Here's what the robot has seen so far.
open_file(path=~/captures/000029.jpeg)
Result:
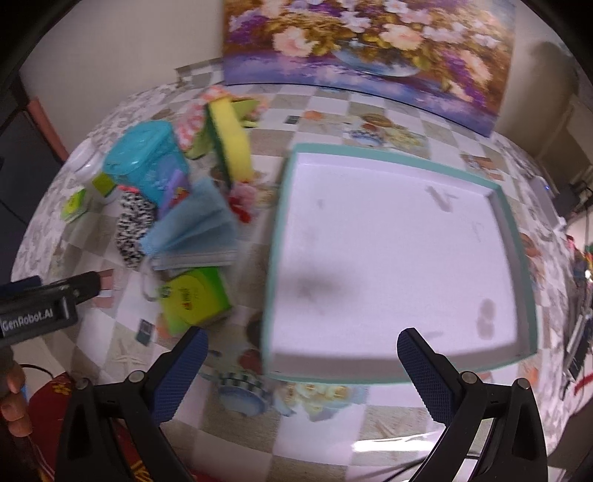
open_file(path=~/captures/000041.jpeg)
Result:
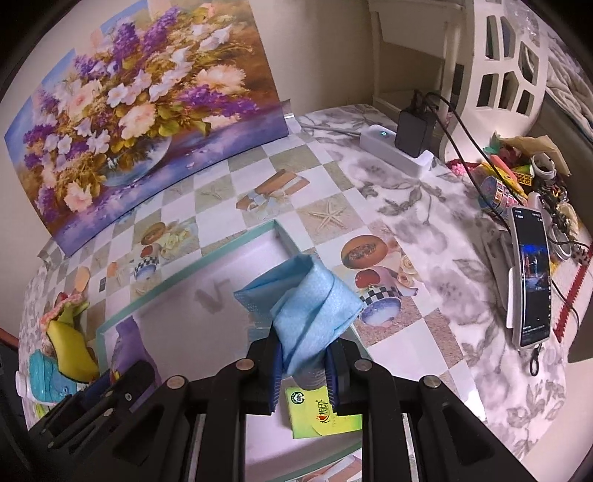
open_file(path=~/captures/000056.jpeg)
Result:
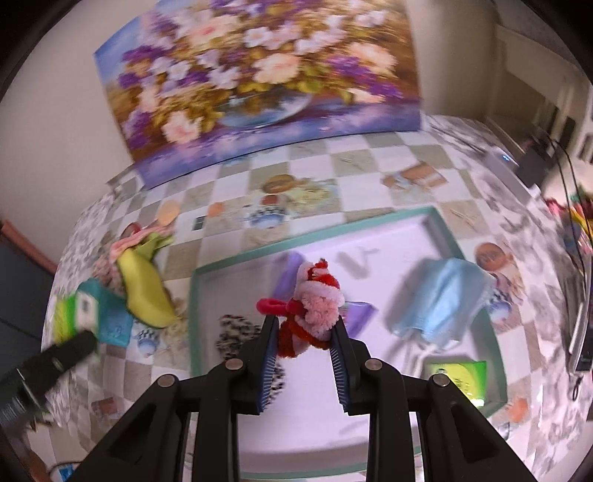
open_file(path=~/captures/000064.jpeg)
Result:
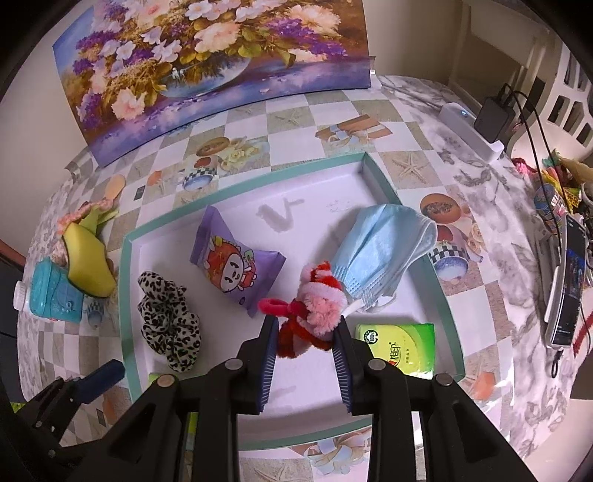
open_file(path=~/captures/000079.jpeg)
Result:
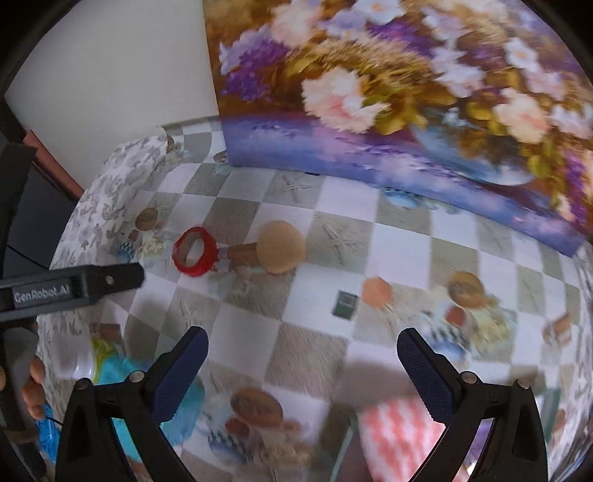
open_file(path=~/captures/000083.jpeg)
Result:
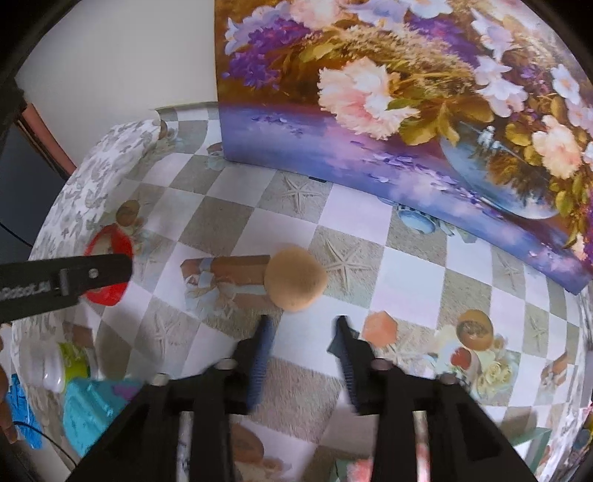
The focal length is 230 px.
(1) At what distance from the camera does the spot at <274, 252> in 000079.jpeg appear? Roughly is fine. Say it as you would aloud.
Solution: Twenty-three centimetres.
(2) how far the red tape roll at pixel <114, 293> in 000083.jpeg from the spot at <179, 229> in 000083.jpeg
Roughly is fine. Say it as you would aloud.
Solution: Thirteen centimetres.
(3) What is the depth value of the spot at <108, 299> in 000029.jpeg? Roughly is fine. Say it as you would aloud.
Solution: Nineteen centimetres.
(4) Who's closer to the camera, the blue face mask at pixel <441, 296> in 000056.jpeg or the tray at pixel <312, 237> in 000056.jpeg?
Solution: The blue face mask.
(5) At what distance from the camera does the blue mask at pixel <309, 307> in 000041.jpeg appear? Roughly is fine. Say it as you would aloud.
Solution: Ten centimetres.
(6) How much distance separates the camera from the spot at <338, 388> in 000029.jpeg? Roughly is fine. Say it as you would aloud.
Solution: Sixteen centimetres.
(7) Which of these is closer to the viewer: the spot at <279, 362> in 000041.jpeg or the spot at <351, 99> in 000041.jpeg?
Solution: The spot at <279, 362> in 000041.jpeg.
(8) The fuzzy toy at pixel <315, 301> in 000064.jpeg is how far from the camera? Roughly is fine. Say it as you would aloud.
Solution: Eleven centimetres.
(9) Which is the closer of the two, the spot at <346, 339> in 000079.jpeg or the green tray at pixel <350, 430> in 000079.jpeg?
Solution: The green tray at pixel <350, 430> in 000079.jpeg.
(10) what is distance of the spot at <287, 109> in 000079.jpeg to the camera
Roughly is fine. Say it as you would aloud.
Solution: Twenty-one centimetres.
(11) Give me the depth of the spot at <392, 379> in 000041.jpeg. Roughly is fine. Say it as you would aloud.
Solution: Seven centimetres.
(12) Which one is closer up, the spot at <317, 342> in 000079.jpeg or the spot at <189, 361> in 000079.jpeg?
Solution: The spot at <189, 361> in 000079.jpeg.
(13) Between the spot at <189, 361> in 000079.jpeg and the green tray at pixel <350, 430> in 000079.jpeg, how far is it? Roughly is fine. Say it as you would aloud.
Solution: Thirteen centimetres.
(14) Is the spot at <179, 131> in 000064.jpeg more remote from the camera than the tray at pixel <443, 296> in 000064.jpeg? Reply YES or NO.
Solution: YES.
